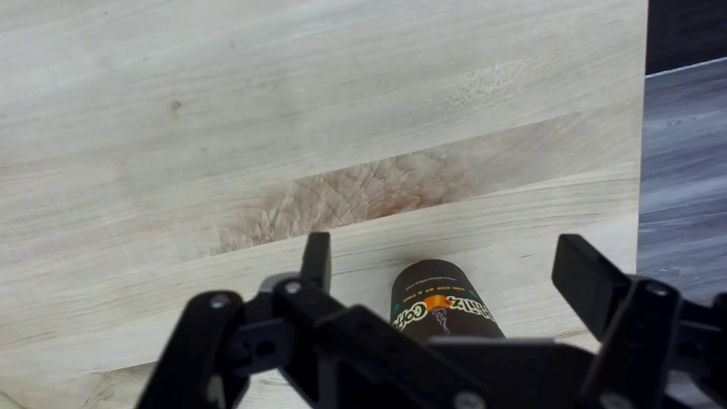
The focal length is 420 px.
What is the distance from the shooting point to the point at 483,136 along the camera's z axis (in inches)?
10.78

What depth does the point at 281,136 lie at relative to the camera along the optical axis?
270 mm

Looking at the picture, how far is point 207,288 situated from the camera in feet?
1.048

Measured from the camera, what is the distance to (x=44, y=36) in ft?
0.790

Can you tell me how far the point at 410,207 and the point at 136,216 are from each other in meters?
0.192

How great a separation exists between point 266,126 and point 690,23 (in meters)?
1.278

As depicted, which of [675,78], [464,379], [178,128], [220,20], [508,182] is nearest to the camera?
[464,379]

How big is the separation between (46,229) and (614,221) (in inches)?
16.02

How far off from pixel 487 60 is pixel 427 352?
0.709ft

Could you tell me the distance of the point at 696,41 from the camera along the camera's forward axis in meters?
1.094

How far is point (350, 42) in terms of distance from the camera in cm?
24.7

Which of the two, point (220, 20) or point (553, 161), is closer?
point (220, 20)

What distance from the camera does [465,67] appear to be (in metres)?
0.255

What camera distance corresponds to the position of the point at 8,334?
33.3 cm

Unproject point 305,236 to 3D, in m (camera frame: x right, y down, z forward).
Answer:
(-0.044, 0.022, 0.302)

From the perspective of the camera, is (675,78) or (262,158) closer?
(262,158)

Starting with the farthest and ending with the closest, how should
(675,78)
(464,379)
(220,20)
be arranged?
(675,78) > (220,20) > (464,379)

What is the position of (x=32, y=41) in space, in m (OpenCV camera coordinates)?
(-0.193, -0.095, 0.242)

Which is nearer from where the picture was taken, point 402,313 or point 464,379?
point 464,379

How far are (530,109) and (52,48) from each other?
11.45 inches

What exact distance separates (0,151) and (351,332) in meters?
0.301

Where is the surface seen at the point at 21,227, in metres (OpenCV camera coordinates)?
(-0.241, 0.015, 0.293)

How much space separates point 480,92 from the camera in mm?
262
